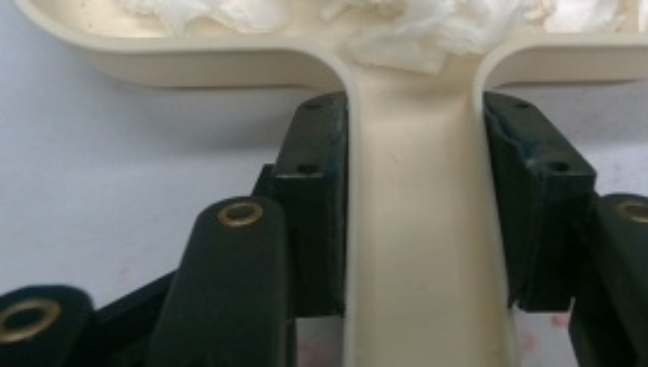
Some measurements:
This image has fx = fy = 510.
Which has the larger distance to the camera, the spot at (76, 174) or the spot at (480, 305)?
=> spot at (76, 174)
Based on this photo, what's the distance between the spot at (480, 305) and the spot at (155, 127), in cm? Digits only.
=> 9
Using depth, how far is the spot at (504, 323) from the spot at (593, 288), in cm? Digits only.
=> 2
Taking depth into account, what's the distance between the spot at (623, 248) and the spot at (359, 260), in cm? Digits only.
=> 5
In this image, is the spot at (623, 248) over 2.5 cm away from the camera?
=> yes
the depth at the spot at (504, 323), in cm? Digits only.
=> 8
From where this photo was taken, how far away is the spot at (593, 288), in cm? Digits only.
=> 7
